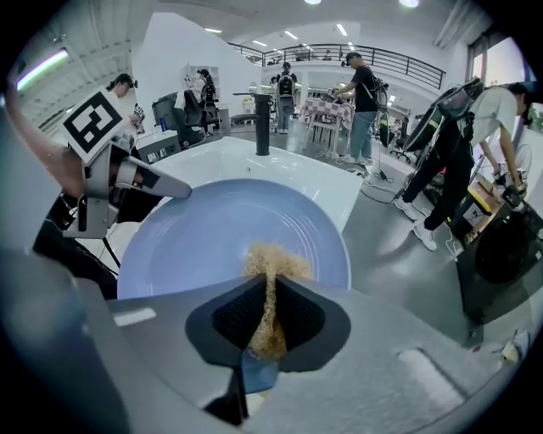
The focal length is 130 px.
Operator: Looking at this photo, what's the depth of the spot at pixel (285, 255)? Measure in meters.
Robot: 0.126
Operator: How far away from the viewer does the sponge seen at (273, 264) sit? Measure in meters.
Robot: 0.117
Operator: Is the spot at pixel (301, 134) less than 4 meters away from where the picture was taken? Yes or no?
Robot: Yes.
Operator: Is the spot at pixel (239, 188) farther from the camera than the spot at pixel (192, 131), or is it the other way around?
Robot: spot at pixel (192, 131)
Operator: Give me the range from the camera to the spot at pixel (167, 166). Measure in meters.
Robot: 0.363
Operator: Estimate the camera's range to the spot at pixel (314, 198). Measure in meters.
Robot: 0.246
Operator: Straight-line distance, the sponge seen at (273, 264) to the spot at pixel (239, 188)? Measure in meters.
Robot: 0.136
